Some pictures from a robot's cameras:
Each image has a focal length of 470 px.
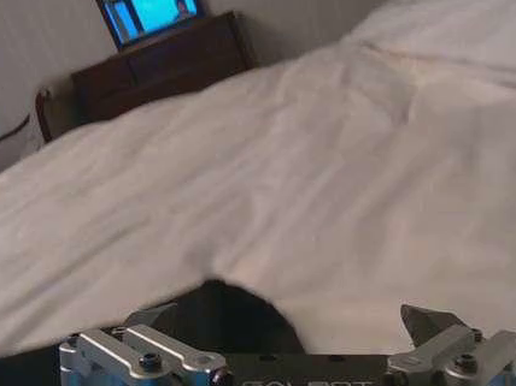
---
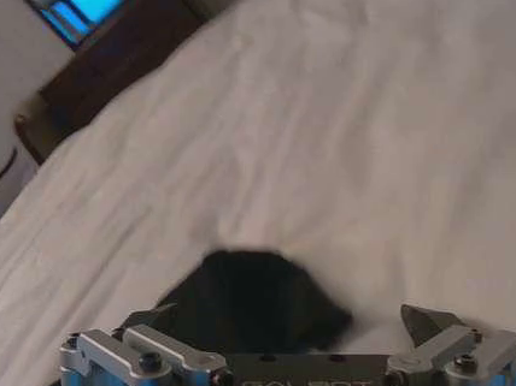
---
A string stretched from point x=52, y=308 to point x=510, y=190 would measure 46.2cm.
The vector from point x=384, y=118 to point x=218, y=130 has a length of 32.3cm.
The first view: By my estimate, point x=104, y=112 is 321.6cm from the camera.
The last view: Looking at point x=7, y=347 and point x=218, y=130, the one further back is point x=218, y=130.
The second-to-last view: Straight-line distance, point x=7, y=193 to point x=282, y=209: 82.1cm.
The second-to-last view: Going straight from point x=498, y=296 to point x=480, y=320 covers 1.9cm.
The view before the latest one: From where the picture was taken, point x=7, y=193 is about 103.0cm away.
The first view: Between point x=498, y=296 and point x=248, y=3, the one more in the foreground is point x=498, y=296.
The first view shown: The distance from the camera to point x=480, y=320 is 22.1cm.
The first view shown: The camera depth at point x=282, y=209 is 43.3cm.
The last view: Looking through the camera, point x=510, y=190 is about 20.8cm away.
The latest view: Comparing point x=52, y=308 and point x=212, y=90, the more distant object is point x=212, y=90.
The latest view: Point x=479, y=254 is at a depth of 19.8cm.
